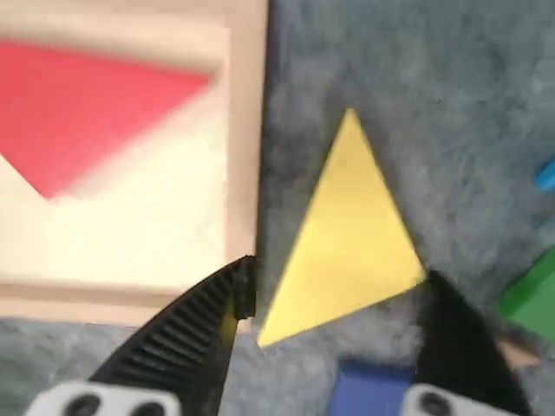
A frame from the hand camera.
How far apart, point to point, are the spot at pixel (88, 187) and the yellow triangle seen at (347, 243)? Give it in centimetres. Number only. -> 9.8
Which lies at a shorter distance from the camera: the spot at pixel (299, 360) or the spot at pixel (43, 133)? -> spot at pixel (43, 133)
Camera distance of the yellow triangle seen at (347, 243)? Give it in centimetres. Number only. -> 14.3
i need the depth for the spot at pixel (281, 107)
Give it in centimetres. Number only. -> 13.1
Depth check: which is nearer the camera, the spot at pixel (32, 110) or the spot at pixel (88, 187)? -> spot at pixel (32, 110)
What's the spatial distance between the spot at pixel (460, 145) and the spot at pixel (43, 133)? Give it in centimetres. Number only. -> 13.7
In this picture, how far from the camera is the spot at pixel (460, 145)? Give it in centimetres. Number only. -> 13.3
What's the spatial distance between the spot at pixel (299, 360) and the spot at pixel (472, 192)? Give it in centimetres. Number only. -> 10.2
